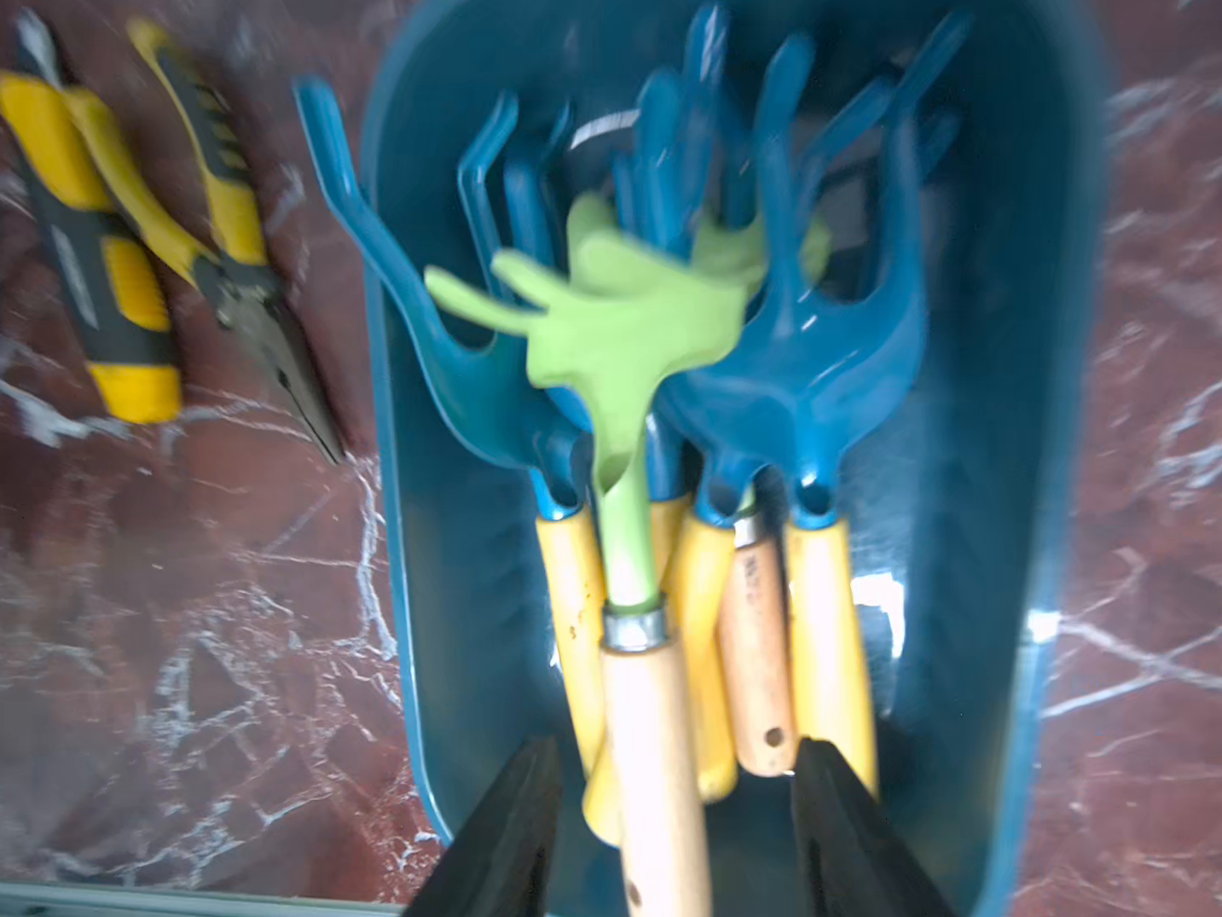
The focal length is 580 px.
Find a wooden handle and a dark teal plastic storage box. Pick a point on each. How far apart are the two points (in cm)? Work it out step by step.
Wooden handle: pixel (649, 739), depth ≈ 14.6 cm
Dark teal plastic storage box: pixel (558, 17), depth ≈ 13.8 cm
Difference across the image ≈ 16.6 cm
Depth difference = 14.6 - 13.8 = 0.8 cm
Distance = √(difference across the image² + depth difference²) = √(16.6² + 0.8²) = 16.6 cm
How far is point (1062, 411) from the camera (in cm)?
11.7
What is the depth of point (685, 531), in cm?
17.2
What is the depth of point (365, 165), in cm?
14.0
